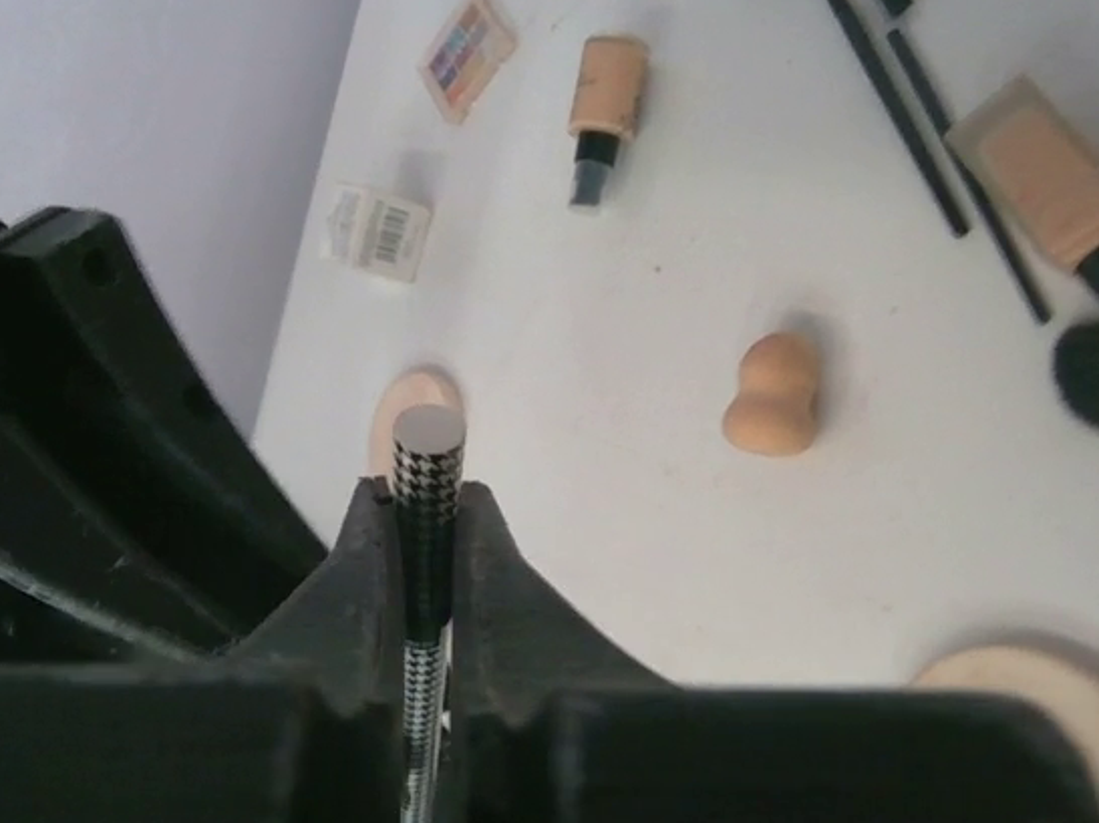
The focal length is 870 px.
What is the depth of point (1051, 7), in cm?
33.1
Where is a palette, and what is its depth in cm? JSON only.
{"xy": [467, 37], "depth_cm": 62.0}
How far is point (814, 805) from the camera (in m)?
0.03
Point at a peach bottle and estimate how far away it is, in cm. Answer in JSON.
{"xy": [1061, 186], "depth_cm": 29.3}
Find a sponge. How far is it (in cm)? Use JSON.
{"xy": [771, 391], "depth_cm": 36.8}
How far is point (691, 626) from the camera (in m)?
0.42
